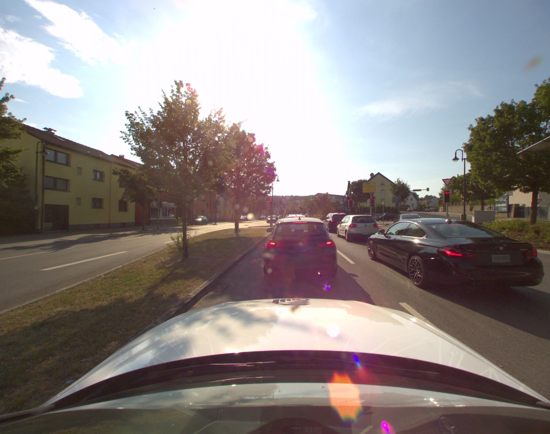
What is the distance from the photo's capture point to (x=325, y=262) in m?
4.92

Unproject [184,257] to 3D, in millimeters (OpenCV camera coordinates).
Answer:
(-2757, 1239, 7234)

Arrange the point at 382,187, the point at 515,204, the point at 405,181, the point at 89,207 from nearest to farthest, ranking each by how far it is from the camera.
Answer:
the point at 89,207, the point at 515,204, the point at 405,181, the point at 382,187

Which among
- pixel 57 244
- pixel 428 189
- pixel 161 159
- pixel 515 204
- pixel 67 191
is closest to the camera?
pixel 161 159

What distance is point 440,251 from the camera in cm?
396

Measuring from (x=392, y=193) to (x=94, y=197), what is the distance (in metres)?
67.3

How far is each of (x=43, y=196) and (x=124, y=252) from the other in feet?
48.6

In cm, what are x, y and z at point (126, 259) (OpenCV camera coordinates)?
(-522, 147, 841)

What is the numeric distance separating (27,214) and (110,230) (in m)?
6.04

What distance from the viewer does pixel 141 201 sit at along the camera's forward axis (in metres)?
23.1

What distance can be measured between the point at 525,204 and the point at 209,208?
61.3 m

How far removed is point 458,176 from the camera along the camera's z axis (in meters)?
23.4

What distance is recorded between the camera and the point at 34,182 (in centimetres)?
1852

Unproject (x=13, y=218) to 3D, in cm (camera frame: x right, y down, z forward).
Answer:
(-1808, 10, 1696)

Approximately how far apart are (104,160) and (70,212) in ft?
20.8

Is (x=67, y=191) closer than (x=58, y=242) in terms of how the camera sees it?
No

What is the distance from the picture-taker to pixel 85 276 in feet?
19.6

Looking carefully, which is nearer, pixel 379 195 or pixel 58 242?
pixel 58 242

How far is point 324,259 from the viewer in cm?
489

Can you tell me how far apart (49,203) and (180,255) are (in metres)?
18.5

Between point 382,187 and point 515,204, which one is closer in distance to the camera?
point 515,204

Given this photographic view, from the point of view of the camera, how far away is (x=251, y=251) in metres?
9.45

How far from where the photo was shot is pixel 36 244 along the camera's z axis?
44.8 ft
